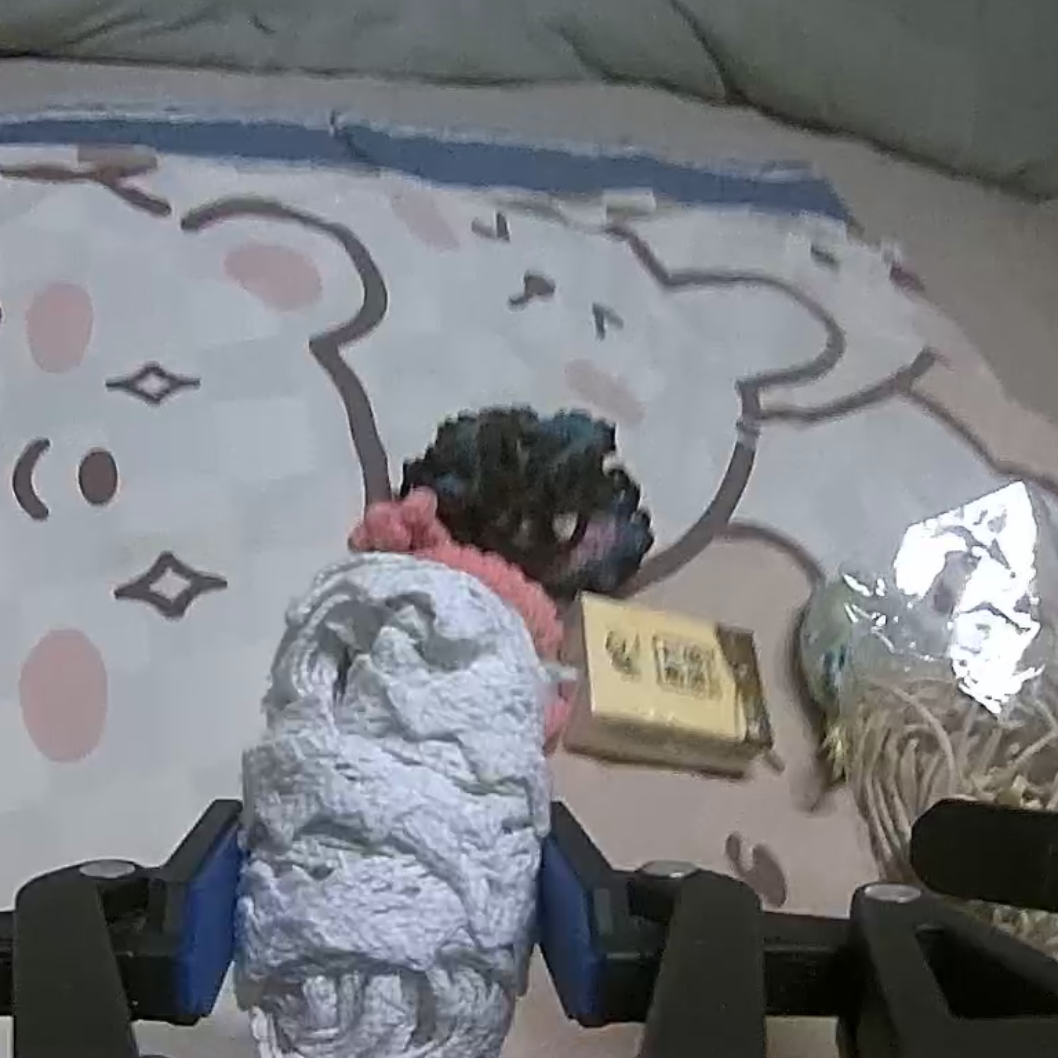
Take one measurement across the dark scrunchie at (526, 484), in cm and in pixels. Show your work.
Physical span ≈ 9.0 cm
Opposite edges: (439, 428), (648, 548)
Apparent span = √((648 − 439)² + (548 − 428)²) = 241 px
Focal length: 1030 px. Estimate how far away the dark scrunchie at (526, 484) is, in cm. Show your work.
Distance = focal length × physical span / apparent span = 1030 × 9.0 / 241 = 38.5 cm
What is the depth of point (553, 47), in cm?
70.5
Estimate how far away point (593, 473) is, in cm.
37.3
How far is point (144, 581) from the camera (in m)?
0.342
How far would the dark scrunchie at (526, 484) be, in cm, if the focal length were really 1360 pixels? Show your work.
Distance = focal length × physical span / apparent span = 1360 × 9.0 / 241 = 50.8 cm
